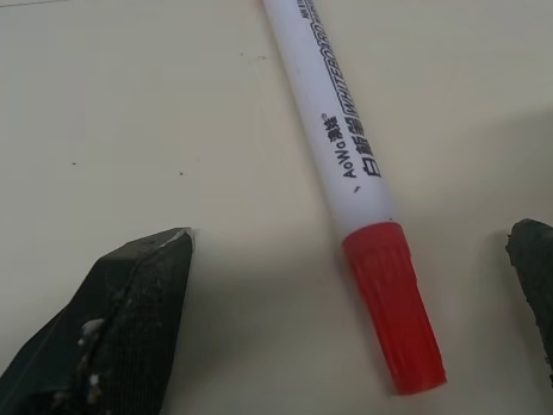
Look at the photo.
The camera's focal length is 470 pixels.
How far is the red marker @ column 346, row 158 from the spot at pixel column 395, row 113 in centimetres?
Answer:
2.7 centimeters
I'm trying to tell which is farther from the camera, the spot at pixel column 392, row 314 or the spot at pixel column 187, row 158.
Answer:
The spot at pixel column 187, row 158
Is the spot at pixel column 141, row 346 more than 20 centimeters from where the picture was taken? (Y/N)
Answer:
N
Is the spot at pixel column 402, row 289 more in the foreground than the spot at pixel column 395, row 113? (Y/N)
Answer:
Y
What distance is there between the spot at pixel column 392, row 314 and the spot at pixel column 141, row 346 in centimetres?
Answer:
4.5 centimeters
